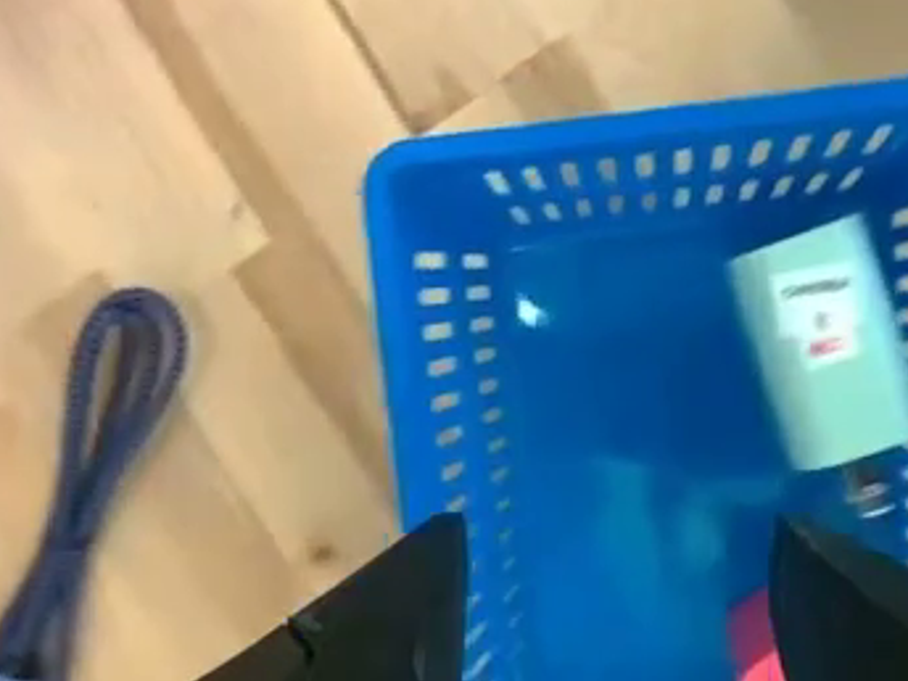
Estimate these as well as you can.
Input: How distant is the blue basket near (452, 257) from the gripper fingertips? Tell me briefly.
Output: About 8.9 cm from the blue basket near (452, 257).
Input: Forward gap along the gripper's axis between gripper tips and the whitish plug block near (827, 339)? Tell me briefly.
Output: The whitish plug block near (827, 339): 5.6 cm.
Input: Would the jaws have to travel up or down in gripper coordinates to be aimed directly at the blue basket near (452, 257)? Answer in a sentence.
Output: Move up.
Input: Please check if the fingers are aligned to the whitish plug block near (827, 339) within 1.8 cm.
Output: no
